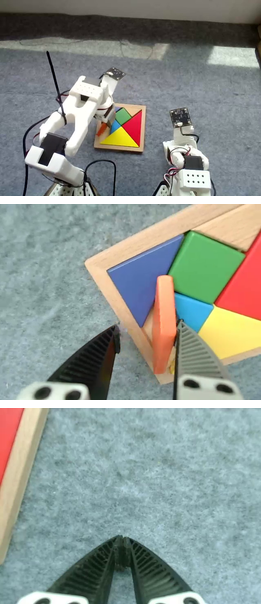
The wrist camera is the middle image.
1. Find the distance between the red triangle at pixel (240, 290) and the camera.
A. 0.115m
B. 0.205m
A
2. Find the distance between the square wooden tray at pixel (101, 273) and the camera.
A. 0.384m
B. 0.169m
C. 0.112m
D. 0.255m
C
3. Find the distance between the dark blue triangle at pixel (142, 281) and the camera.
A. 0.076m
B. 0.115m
B
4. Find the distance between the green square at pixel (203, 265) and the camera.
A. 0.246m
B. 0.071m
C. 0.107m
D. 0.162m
C
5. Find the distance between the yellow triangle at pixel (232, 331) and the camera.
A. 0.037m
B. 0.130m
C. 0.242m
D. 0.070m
B
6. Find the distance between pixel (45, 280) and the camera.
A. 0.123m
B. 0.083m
A
